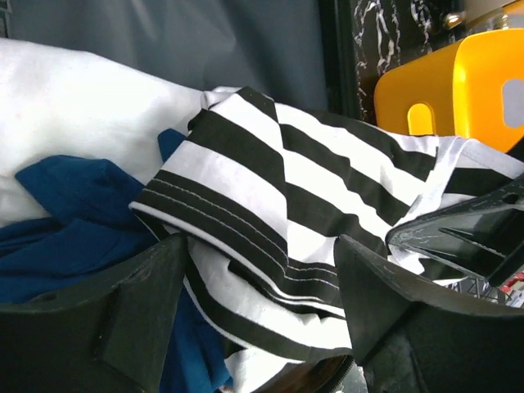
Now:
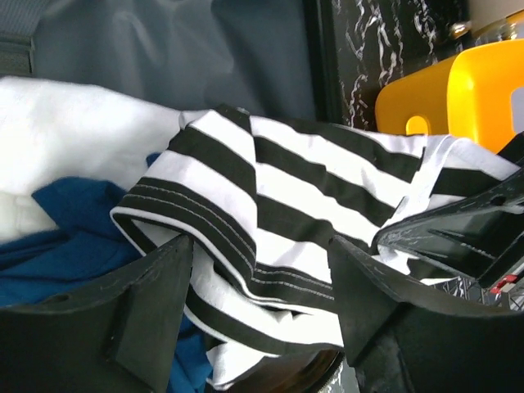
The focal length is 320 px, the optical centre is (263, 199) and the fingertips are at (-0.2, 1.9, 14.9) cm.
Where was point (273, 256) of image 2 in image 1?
[306, 252]
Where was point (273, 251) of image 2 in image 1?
[306, 247]
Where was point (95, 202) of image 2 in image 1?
[93, 184]
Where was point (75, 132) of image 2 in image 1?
[66, 103]
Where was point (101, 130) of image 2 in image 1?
[97, 102]
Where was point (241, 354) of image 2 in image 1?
[263, 361]
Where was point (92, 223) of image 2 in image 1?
[91, 210]
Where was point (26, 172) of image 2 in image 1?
[7, 148]
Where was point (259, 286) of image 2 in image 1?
[293, 284]
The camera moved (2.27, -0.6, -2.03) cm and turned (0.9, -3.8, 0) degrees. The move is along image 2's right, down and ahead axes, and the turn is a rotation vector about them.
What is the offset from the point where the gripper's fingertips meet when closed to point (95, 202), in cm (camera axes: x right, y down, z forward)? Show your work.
Match in image 1: (93, 184)
Lens distortion: small
Without the rotation = (93, 184) rotated by (-0.9, 3.8, 0) degrees = (119, 189)
Parallax in x = 119 - 95 = 24 px
Pixels from centre = 119 - 263 = -144 px
Depth = (focal length * move right - pixels from centre * move ahead) / parallax = (320 * 2.27 - (-144) * (-2.03)) / 24 = (726.4 - 292.32) / 24 = 434.08 / 24 = 18.1 cm
Right of the camera = (x - centre x) * depth / focal length = (95 - 263) * 18.1 / 320 = -9.5 cm
Down from the camera = (y - centre y) * depth / focal length = (202 - 199) * 18.1 / 320 = 0.2 cm
From the fingertips = (right, down, depth) - fingertips = (-9.5, 0.2, 18.1) - (-0.2, 1.9, 14.9) = (-9.3, -1.7, 3.2) cm
Would closing now pinch that exact spot? no
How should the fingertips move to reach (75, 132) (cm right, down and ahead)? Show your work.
Match in image 1: (66, 103)
Lens distortion: small
Without the rotation = (66, 103) rotated by (-0.9, 3.8, 0) degrees = (95, 112)
Parallax in x = 95 - 75 = 20 px
Pixels from centre = 95 - 263 = -168 px
Depth = (focal length * move right - pixels from centre * move ahead) / parallax = (320 * 2.27 - (-168) * (-2.03)) / 20 = (726.4 - 341.04) / 20 = 385.36 / 20 = 19.3 cm
Right of the camera = (x - centre x) * depth / focal length = (75 - 263) * 19.3 / 320 = -11.3 cm
Down from the camera = (y - centre y) * depth / focal length = (132 - 199) * 19.3 / 320 = -4.0 cm
From the fingertips = (right, down, depth) - fingertips = (-11.3, -4.0, 19.3) - (-0.2, 1.9, 14.9) = (-11.1, -5.9, 4.4) cm
Would closing now pinch that exact spot? no
